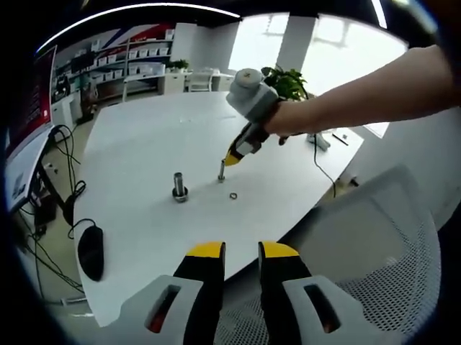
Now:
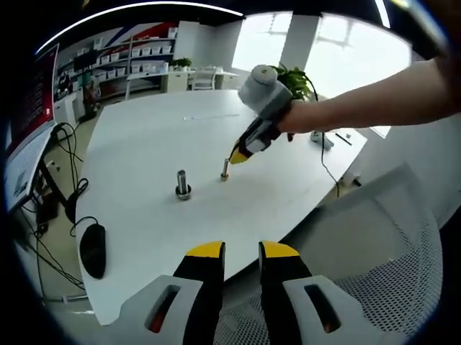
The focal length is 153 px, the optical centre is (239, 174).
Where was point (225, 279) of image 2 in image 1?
[226, 279]
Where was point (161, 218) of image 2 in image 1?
[159, 220]
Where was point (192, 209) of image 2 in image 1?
[189, 211]
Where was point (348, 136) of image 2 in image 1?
[344, 136]
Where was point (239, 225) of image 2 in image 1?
[236, 226]
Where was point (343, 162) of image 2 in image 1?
[340, 162]
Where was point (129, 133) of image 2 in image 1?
[126, 135]
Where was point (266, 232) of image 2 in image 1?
[263, 233]
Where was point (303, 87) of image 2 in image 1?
[299, 88]
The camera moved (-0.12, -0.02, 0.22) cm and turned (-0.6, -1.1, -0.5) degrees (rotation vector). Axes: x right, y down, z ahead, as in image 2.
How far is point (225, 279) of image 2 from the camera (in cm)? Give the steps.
In image 1: (226, 279)
Lens distortion: too large to triangulate
Depth by eye ≈ 21.1 cm
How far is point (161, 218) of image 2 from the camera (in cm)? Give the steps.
In image 1: (159, 220)
Lens distortion: too large to triangulate
Depth by eye ≈ 27.0 cm
